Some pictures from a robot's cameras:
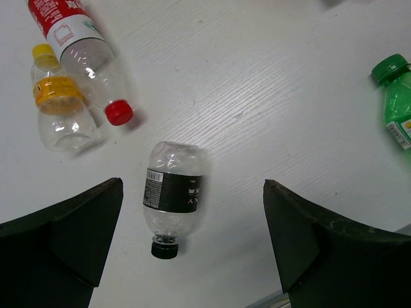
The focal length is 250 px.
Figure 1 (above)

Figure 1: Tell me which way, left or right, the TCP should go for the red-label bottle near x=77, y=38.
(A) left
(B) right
(A) left
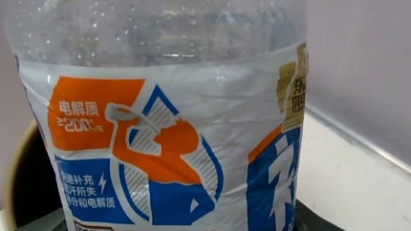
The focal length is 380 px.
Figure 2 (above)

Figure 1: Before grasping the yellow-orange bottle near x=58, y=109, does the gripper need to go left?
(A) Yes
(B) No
(A) Yes
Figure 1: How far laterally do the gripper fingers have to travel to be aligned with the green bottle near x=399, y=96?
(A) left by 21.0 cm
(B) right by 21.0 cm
(B) right by 21.0 cm
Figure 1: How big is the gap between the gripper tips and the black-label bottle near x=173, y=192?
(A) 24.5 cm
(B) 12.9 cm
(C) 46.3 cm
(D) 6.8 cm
(B) 12.9 cm
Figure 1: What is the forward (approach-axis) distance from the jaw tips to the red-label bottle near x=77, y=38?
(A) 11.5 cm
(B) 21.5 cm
(B) 21.5 cm
